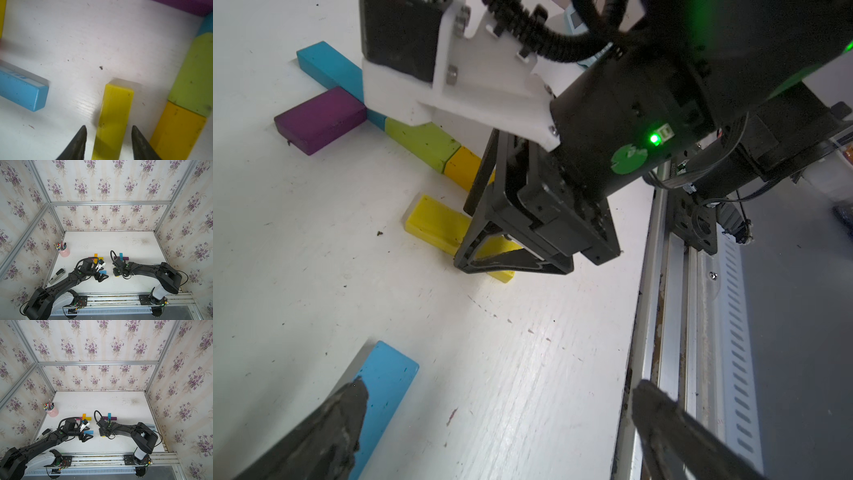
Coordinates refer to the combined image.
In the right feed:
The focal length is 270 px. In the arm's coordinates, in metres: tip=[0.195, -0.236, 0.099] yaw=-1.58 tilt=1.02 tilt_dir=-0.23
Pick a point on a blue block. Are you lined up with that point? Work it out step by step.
Blue block: pixel (387, 379)
Going straight down, the gripper lands at: (448, 399)
Gap right in the image ≈ -0.038 m
Gap up in the image ≈ 0.009 m
Image right, in the arm's axes = (cos(yaw), sin(yaw)) = (cos(-1.58), sin(-1.58)) = (-0.009, -1.000)
Image up, in the arm's axes = (-sin(yaw), cos(yaw)) = (1.000, -0.009)
Move = gap right × image right + gap up × image up = -0.038 × (-0.009, -1.000) + 0.009 × (1.000, -0.009) = (0.009, 0.038) m
New position = tip + move = (0.195, -0.236) + (0.009, 0.038) = (0.204, -0.198) m
Length of the move = √(0.009² + 0.038²) = 0.039 m
Lined up (within 0.02 m)? 0.039 ≥ 0.02, so no
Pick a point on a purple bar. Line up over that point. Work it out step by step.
Purple bar: pixel (319, 120)
Going straight down, the gripper lands at: (448, 399)
Gap right in the image ≈ -0.119 m
Gap up in the image ≈ 0.176 m
Image right, in the arm's axes = (cos(yaw), sin(yaw)) = (cos(-1.58), sin(-1.58)) = (-0.009, -1.000)
Image up, in the arm's axes = (-sin(yaw), cos(yaw)) = (1.000, -0.009)
Move = gap right × image right + gap up × image up = -0.119 × (-0.009, -1.000) + 0.176 × (1.000, -0.009) = (0.177, 0.117) m
New position = tip + move = (0.195, -0.236) + (0.177, 0.117) = (0.372, -0.119) m
Length of the move = √(0.177² + 0.117²) = 0.212 m
Lined up already (within 0.02 m)? 0.212 ≥ 0.02, so no
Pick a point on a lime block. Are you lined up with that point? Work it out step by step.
Lime block: pixel (423, 143)
Going straight down, the gripper lands at: (448, 399)
Gap right in the image ≈ -0.041 m
Gap up in the image ≈ 0.181 m
Image right, in the arm's axes = (cos(yaw), sin(yaw)) = (cos(-1.58), sin(-1.58)) = (-0.009, -1.000)
Image up, in the arm's axes = (-sin(yaw), cos(yaw)) = (1.000, -0.009)
Move = gap right × image right + gap up × image up = -0.041 × (-0.009, -1.000) + 0.181 × (1.000, -0.009) = (0.181, 0.039) m
New position = tip + move = (0.195, -0.236) + (0.181, 0.039) = (0.376, -0.197) m
Length of the move = √(0.181² + 0.039²) = 0.185 m
Lined up (within 0.02 m)? 0.185 ≥ 0.02, so no
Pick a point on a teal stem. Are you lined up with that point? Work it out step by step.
Teal stem: pixel (328, 67)
Going straight down, the gripper lands at: (448, 399)
Gap right in the image ≈ -0.128 m
Gap up in the image ≈ 0.233 m
Image right, in the arm's axes = (cos(yaw), sin(yaw)) = (cos(-1.58), sin(-1.58)) = (-0.009, -1.000)
Image up, in the arm's axes = (-sin(yaw), cos(yaw)) = (1.000, -0.009)
Move = gap right × image right + gap up × image up = -0.128 × (-0.009, -1.000) + 0.233 × (1.000, -0.009) = (0.234, 0.126) m
New position = tip + move = (0.195, -0.236) + (0.234, 0.126) = (0.429, -0.110) m
Length of the move = √(0.234² + 0.126²) = 0.266 m
Lined up (within 0.02 m)? 0.266 ≥ 0.02, so no
